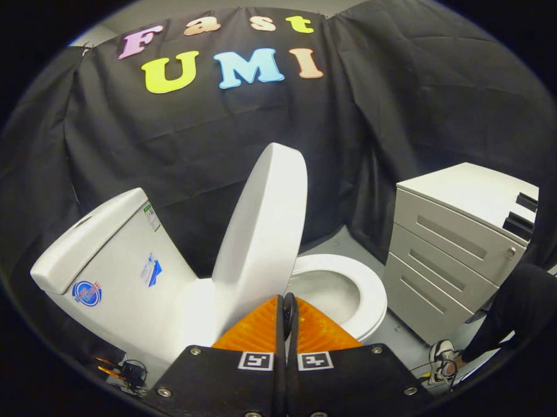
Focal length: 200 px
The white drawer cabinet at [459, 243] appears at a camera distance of 30.0 cm.
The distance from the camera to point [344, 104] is 104.1 cm.
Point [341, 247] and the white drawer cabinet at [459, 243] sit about 85.2 cm from each other.
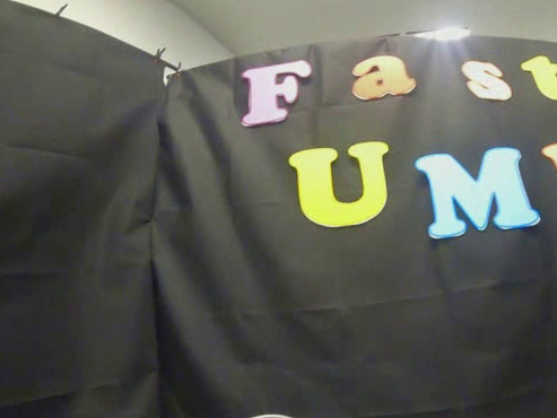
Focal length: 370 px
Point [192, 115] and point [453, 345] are 137.3 cm apart.
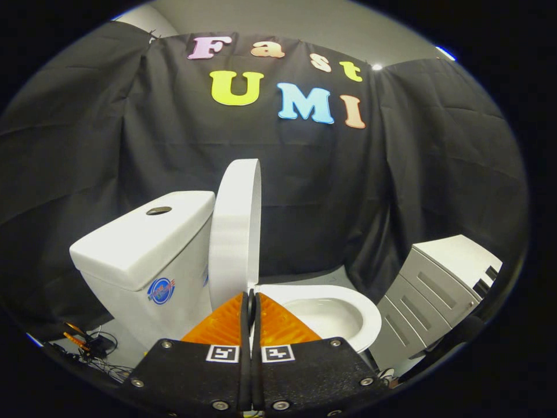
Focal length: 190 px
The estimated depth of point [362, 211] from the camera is 124.9 cm.
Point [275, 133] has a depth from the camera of 98.7 cm.
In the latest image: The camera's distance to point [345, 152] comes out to 113.2 cm.
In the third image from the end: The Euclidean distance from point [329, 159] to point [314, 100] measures 42.0 cm.
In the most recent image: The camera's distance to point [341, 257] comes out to 130.9 cm.
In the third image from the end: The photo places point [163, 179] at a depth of 87.4 cm.
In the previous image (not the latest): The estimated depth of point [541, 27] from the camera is 235.7 cm.
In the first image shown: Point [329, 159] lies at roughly 115.2 cm from the camera.
